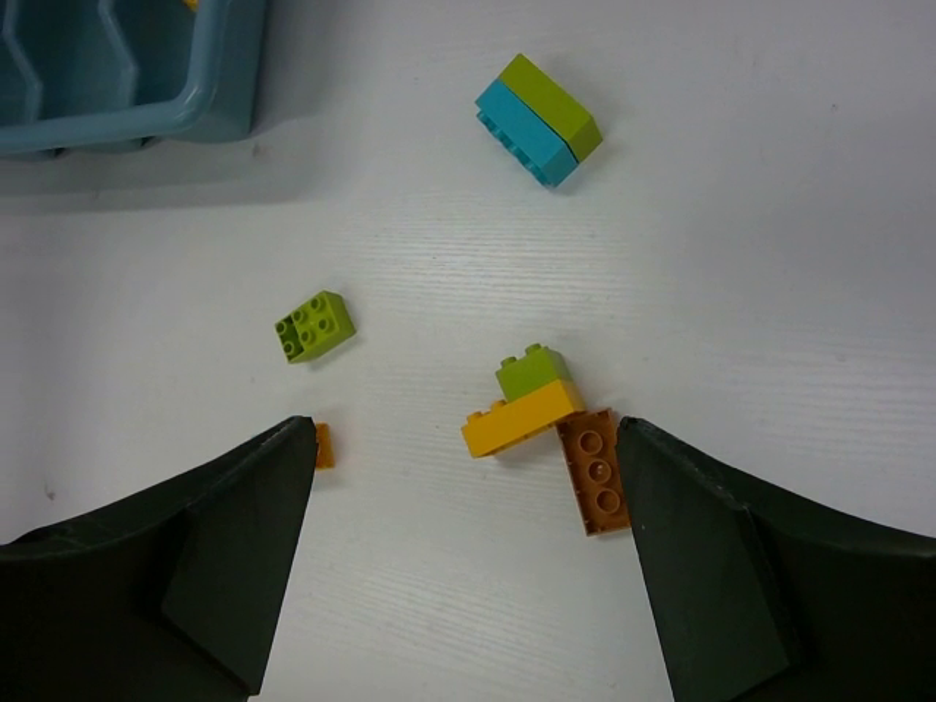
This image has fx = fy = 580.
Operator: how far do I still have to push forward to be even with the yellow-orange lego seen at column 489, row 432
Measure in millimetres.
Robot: 90 mm
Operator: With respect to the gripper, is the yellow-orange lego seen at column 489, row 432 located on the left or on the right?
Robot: right
